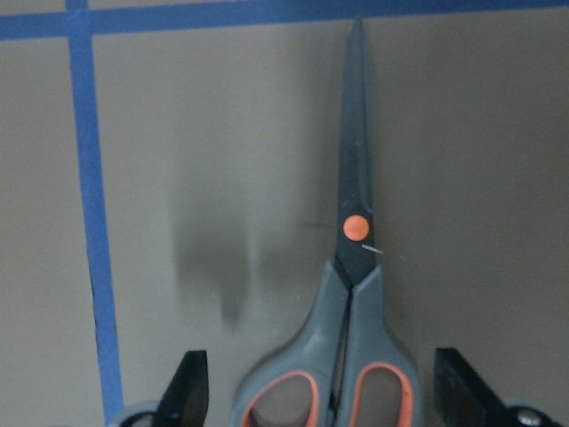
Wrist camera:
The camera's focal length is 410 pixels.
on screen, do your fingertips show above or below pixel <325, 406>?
In the picture, the fingertips are above pixel <325, 406>.

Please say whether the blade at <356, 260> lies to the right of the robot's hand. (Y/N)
Y

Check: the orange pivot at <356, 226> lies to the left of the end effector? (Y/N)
N

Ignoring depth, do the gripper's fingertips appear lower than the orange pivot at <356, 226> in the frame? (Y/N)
Y.

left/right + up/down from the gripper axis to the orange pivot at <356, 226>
Move 1.6 centimeters right and 5.2 centimeters up.

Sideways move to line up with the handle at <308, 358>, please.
Close to 0.3 centimeters left.

